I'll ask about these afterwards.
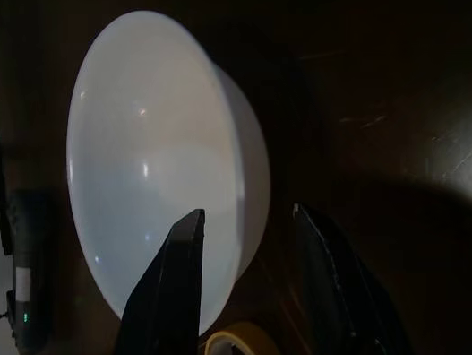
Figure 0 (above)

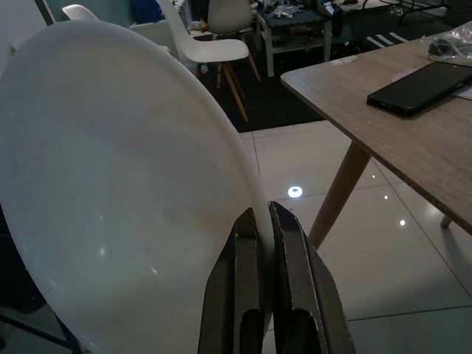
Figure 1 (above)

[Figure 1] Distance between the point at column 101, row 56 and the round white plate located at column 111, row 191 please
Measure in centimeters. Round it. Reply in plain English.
The 3D distance between the point at column 101, row 56 and the round white plate located at column 111, row 191 comes to 7 cm.
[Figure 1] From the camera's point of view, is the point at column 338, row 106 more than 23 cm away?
Yes
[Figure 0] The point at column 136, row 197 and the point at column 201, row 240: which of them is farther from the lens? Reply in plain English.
Seen from the camera, of the point at column 136, row 197 and the point at column 201, row 240 the further one is the point at column 136, row 197.
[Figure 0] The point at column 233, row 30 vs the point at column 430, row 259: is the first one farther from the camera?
Yes
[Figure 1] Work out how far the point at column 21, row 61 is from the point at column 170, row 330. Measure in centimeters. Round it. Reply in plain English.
As the crow flies, the point at column 21, row 61 to the point at column 170, row 330 is 12 cm.
